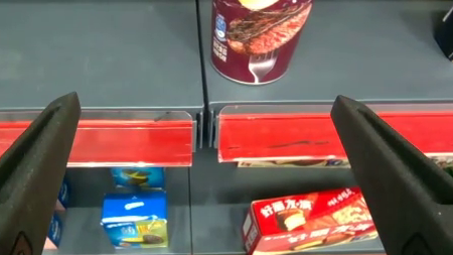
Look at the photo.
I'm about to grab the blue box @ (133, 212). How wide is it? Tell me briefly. The real-world width of the blue box @ (133, 212) is close to 89 mm.
